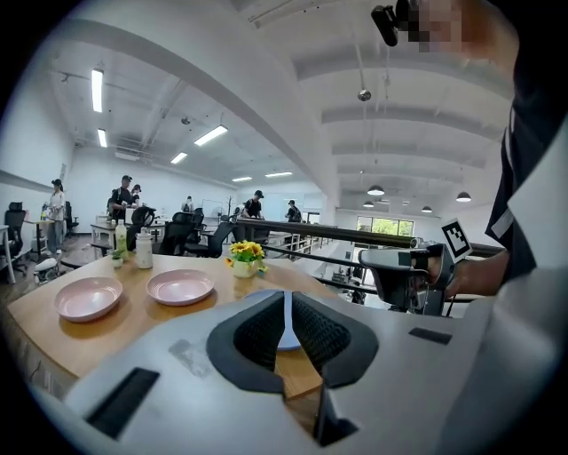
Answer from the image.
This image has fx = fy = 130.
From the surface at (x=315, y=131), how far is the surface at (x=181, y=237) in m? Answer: 3.50 m
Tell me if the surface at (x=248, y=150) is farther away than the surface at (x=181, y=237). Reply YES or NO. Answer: YES
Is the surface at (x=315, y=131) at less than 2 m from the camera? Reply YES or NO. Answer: NO
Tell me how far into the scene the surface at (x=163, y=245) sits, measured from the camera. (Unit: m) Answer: 1.45 m
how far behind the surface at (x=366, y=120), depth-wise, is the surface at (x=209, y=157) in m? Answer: 2.49 m
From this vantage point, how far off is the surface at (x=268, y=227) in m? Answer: 1.20 m
